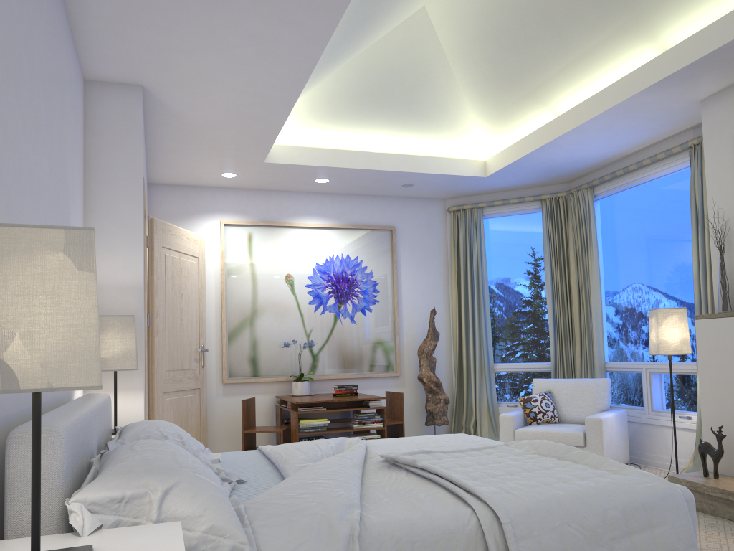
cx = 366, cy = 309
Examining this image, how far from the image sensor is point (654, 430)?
16.3ft

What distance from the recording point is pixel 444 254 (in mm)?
6420

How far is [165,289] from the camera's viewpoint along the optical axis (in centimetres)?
485

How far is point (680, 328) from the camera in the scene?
14.1ft

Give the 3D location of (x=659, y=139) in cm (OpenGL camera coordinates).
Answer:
(220, 128, -479)

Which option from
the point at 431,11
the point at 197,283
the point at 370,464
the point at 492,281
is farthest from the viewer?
the point at 492,281

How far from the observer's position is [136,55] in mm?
3226

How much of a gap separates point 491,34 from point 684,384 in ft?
9.50

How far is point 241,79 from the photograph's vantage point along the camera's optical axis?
3.54 meters

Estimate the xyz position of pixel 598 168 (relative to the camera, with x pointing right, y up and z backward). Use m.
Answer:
(2.01, 1.23, -5.51)

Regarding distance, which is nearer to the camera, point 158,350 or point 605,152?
point 158,350

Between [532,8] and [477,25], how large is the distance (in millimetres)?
470

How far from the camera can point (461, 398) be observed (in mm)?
6269

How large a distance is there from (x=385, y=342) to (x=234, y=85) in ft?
10.3

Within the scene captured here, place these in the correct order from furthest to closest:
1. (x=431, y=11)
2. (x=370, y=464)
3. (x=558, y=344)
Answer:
1. (x=558, y=344)
2. (x=431, y=11)
3. (x=370, y=464)

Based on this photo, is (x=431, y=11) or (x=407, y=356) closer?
(x=431, y=11)

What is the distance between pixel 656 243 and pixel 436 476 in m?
3.79

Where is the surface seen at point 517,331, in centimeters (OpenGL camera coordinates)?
(147, -21, -617)

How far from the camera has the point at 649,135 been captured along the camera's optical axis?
15.4 ft

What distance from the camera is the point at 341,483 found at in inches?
76.2

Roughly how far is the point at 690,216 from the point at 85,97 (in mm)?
4162

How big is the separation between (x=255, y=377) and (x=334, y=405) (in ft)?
2.98
